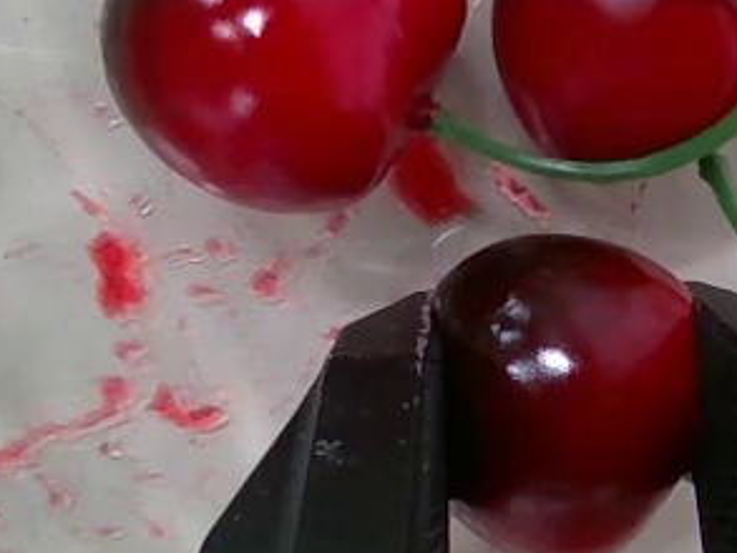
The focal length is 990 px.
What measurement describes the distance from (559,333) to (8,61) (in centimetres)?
7.3

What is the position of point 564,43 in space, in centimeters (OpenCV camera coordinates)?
(1.8, -2.1, 8.8)

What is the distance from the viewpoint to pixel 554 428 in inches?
3.26

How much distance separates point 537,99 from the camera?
0.306 ft

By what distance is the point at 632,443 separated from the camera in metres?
0.083

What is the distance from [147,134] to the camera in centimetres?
9.6

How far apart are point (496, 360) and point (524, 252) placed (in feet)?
0.038

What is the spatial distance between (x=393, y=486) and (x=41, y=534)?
0.070m

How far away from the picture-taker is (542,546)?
8.9 centimetres

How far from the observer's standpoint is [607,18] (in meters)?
0.085

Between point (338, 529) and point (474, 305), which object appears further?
point (474, 305)

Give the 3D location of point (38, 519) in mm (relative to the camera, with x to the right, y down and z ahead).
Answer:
(-39, 29, 123)

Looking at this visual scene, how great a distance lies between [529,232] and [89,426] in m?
0.057

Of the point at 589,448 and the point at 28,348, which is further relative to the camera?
the point at 28,348

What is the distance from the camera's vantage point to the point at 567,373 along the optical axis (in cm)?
8.2

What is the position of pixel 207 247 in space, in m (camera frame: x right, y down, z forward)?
(-0.019, -0.004, 0.120)

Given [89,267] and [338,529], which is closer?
[338,529]

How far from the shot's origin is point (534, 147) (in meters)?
0.111

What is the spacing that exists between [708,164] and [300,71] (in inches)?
1.60

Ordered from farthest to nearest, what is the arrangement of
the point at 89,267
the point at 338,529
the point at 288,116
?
the point at 89,267 > the point at 288,116 > the point at 338,529

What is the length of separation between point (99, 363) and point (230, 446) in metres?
0.018

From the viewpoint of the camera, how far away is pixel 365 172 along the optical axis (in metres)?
0.094

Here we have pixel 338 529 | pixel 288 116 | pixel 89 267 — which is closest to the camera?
pixel 338 529
